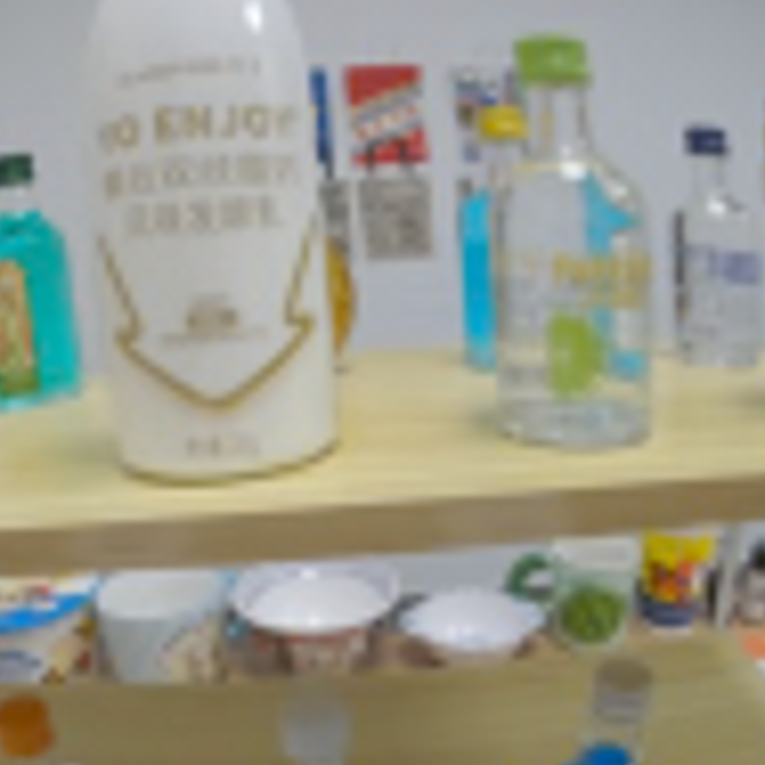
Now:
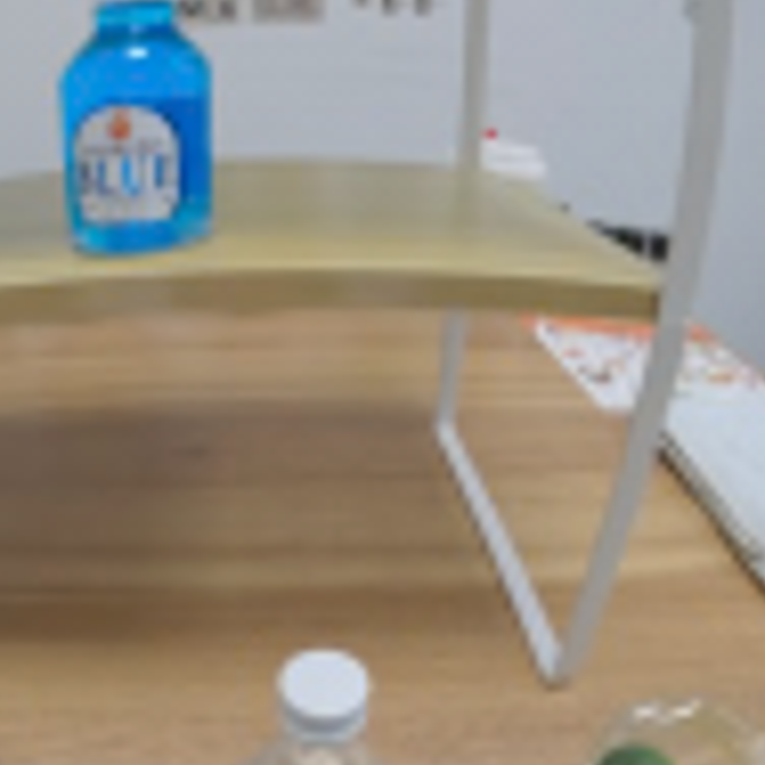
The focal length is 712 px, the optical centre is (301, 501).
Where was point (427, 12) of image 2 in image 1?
hidden
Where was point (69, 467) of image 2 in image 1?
out of view
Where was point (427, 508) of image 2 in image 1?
out of view
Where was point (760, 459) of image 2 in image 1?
out of view
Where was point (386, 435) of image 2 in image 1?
out of view
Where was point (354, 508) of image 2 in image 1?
out of view
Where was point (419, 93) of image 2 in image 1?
hidden
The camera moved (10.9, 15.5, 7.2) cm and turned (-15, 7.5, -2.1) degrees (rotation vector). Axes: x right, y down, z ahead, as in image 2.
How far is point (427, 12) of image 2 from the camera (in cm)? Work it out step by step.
Same point in image 1: hidden, so can't triangulate
Depth ≈ 156.5 cm
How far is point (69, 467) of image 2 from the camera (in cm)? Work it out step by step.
Same point in image 1: out of view, so can't triangulate
Depth ≈ 38.3 cm
